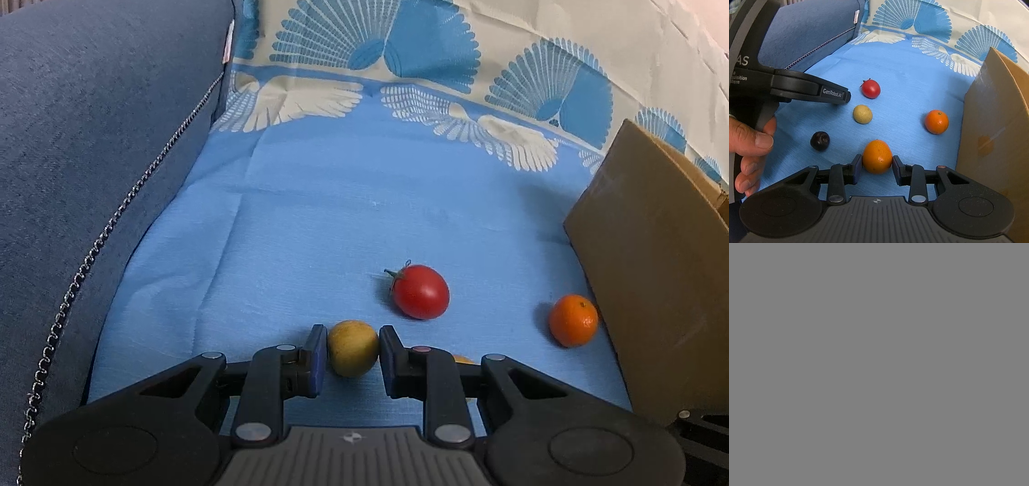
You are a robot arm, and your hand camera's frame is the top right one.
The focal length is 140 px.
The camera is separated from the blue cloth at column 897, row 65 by 303 millimetres.
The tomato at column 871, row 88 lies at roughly 230 millimetres from the camera.
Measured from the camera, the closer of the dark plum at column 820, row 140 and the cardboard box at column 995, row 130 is the cardboard box.
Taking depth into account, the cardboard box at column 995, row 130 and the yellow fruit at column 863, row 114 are 177 millimetres apart.
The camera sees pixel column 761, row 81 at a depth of 66 millimetres.
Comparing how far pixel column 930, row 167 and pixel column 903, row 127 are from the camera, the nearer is pixel column 930, row 167.
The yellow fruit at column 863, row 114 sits 202 millimetres from the camera.
